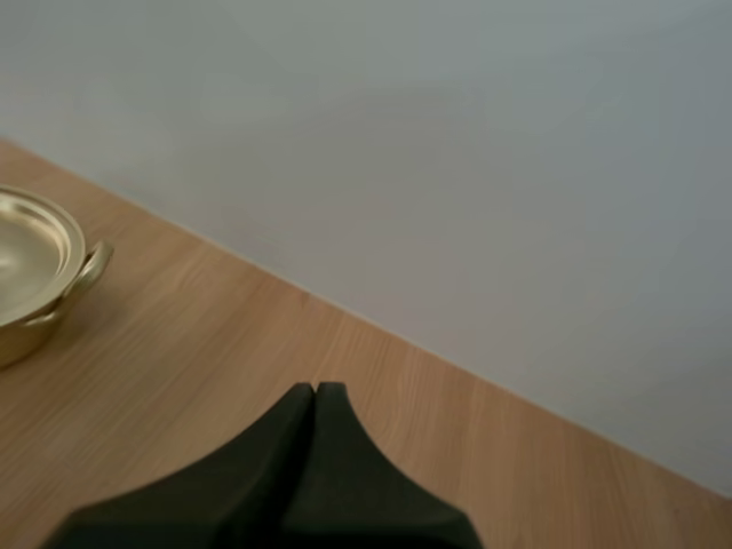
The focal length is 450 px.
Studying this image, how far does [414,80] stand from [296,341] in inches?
10.57

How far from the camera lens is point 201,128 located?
434 millimetres

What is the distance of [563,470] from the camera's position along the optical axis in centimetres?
45.2

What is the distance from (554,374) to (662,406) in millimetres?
113

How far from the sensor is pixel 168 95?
423 mm

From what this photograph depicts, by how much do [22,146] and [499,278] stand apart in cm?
56.8

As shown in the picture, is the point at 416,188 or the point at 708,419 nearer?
the point at 416,188

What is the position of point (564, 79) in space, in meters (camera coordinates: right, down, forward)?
(0.142, -0.145, 0.318)

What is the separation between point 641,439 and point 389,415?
29.9cm

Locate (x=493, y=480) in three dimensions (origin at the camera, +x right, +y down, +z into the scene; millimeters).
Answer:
(117, 190, 414)

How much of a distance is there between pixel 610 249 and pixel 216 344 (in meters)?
0.364

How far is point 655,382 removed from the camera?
0.444m

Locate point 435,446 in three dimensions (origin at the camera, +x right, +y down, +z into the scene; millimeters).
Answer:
(63, 159, 420)

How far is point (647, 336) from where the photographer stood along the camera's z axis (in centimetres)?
41.7

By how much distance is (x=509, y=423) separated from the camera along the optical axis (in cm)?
47.4

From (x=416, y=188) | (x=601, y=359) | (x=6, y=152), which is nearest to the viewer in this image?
(x=416, y=188)

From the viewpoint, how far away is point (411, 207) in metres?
0.414

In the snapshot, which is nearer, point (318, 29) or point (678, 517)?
point (318, 29)

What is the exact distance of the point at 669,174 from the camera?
1.092ft

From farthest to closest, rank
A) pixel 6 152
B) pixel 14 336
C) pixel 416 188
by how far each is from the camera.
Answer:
pixel 6 152, pixel 416 188, pixel 14 336

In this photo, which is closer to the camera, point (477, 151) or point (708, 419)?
point (477, 151)

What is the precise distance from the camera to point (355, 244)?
0.456 metres

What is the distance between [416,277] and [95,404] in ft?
0.991
